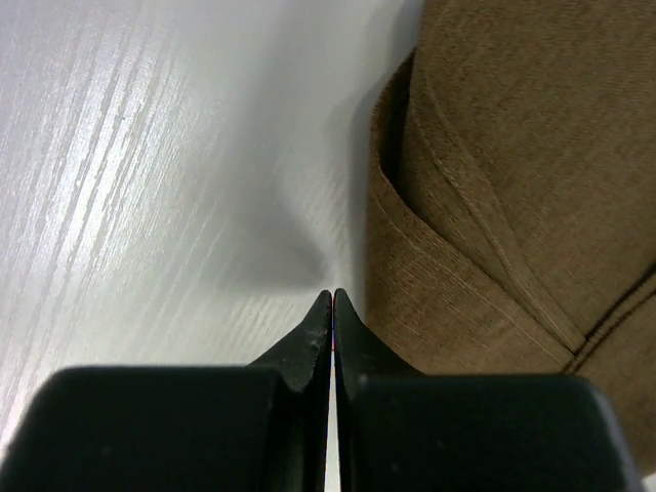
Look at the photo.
Question: Is it more than 70 mm from the camera to the point at column 134, row 88?
A. Yes B. No
Answer: A. Yes

Question: Give the depth of the point at column 323, row 290 relative to the camera.
A. 215 mm B. 148 mm
Answer: B. 148 mm

Question: what depth is the point at column 239, row 272 at
A. 68 mm B. 100 mm C. 147 mm
Answer: C. 147 mm

Question: How far does the point at column 623, row 48 lie from the point of view of this shot?
A. 153 mm B. 74 mm
Answer: A. 153 mm

Question: Given the point at column 268, row 281 and the point at column 104, row 217, return the one farther from the camera.
A. the point at column 104, row 217 B. the point at column 268, row 281
Answer: B. the point at column 268, row 281

Question: distance camera the point at column 328, row 68
A. 285 mm B. 128 mm C. 191 mm
Answer: B. 128 mm

Question: Tell me the distance between the point at column 268, row 281 and the point at column 134, row 88.
A. 77 mm B. 42 mm
Answer: A. 77 mm

